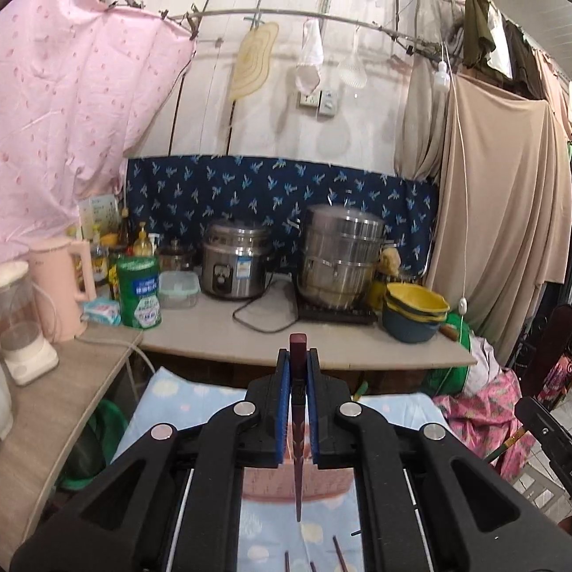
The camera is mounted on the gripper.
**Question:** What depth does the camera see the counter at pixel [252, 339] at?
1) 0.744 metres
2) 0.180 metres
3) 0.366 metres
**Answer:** 1

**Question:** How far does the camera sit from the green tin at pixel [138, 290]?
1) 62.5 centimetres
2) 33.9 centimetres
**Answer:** 1

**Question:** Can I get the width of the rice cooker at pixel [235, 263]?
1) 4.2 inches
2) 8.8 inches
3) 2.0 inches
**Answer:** 2

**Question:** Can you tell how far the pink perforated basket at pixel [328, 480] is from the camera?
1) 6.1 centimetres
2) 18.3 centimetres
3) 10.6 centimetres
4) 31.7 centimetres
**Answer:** 4

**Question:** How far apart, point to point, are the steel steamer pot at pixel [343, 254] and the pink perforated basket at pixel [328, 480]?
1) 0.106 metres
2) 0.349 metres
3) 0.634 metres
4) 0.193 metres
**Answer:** 3

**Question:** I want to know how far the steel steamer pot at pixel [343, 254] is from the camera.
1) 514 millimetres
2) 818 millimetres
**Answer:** 2

